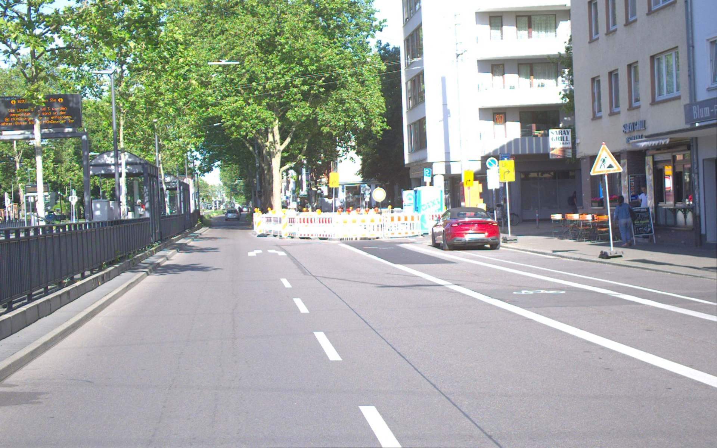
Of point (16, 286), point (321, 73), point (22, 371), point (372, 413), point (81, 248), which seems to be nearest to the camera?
point (372, 413)

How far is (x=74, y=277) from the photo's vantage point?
65.1ft

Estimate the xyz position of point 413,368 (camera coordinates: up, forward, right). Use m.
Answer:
(-1.42, 12.24, 0.55)

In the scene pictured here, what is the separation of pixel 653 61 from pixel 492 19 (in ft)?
114

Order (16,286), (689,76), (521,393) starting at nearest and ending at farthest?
(521,393) < (16,286) < (689,76)

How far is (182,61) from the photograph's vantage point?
34.5 meters

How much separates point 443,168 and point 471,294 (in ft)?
169

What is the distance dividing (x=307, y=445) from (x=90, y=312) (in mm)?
10096

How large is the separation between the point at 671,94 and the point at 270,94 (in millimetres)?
43459

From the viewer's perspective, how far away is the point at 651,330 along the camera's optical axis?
52.3 feet

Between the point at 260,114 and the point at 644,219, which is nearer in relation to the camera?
the point at 644,219

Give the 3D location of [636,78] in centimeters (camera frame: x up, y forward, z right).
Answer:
(450, 4108, 901)

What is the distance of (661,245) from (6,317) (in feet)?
90.9

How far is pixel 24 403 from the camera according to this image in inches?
398

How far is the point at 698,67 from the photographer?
3549 centimetres

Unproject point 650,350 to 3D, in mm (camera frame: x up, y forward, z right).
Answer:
(-1402, 13767, 3164)

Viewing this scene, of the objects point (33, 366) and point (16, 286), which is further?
point (16, 286)

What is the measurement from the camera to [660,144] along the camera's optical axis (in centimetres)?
3685

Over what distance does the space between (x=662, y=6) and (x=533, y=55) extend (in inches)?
1320

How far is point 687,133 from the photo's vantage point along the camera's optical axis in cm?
3209

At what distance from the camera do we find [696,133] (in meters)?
31.5

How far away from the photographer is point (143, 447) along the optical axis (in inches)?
327

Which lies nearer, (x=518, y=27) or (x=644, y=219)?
(x=644, y=219)
